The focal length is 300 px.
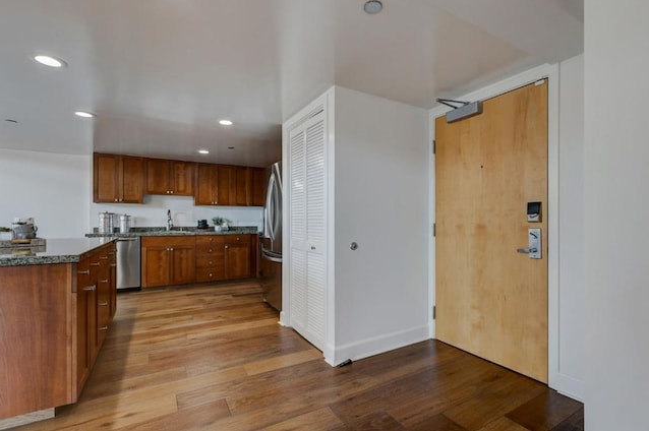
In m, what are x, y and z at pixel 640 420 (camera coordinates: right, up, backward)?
(0.86, -0.56, -0.82)

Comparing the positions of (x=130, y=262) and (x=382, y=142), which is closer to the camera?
(x=382, y=142)

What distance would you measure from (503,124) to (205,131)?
3078 mm

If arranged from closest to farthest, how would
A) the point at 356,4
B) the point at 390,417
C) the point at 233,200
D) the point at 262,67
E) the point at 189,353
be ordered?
the point at 356,4 → the point at 390,417 → the point at 262,67 → the point at 189,353 → the point at 233,200

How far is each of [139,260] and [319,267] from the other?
3.47 metres

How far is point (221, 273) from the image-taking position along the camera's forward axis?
520 cm

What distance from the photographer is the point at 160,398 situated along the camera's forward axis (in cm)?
188

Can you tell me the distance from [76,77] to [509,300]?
3563 mm

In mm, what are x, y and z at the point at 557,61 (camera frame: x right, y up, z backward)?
(1492, 985, -1922)

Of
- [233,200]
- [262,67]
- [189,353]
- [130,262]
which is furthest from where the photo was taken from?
[233,200]

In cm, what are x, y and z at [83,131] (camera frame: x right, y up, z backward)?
(-284, 99, -355)

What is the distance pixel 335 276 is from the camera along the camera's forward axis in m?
2.33

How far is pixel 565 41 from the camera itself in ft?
5.53

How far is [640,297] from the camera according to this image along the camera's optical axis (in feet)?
2.69

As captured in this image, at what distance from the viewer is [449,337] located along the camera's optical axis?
267 centimetres

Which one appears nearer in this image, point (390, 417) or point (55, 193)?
point (390, 417)

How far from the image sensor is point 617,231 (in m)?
0.86

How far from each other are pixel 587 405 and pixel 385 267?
66.6 inches

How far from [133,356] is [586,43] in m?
3.28

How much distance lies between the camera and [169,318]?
3384 mm

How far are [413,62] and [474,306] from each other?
6.32 ft

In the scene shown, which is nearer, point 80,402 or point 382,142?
point 80,402

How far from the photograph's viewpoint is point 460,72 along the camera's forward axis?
2137mm
